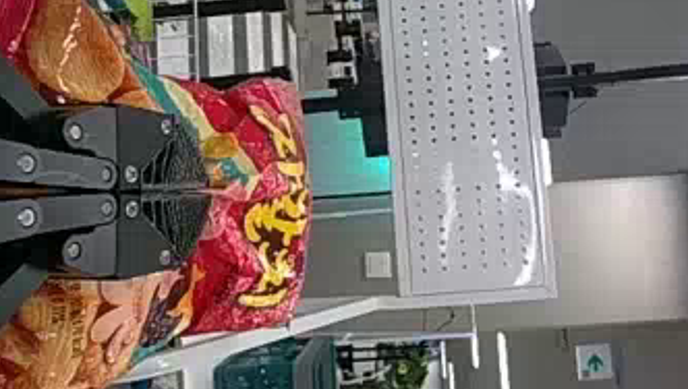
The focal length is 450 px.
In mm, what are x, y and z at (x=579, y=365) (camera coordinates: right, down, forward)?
(1541, 1120, 2882)

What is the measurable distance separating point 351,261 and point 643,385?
1905 mm

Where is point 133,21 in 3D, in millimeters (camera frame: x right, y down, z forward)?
(-256, -211, 552)

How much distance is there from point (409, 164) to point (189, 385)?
2.501ft

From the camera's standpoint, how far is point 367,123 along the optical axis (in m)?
1.530

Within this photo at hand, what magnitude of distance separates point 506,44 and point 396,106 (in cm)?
16.3

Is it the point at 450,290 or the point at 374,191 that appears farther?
the point at 374,191

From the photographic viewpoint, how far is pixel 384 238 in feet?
7.172

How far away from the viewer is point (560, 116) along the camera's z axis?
1.495 m

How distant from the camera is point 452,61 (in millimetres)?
568

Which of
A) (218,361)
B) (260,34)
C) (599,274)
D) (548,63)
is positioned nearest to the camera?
(218,361)

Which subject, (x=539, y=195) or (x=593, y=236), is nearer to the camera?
(x=539, y=195)

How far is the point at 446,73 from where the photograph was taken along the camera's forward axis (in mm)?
568

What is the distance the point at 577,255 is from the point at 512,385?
154.3cm

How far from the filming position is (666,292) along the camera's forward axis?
2013 mm

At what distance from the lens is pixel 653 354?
2442 millimetres

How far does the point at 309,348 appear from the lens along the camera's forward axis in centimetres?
120.6

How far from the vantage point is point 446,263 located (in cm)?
55.2

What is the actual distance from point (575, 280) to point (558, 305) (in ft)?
0.460

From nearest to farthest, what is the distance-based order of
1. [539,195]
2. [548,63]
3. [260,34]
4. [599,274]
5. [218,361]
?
[539,195]
[218,361]
[548,63]
[599,274]
[260,34]

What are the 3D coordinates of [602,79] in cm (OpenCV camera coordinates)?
(82.2, -36.7, 138.9)

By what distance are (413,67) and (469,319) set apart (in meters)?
1.725
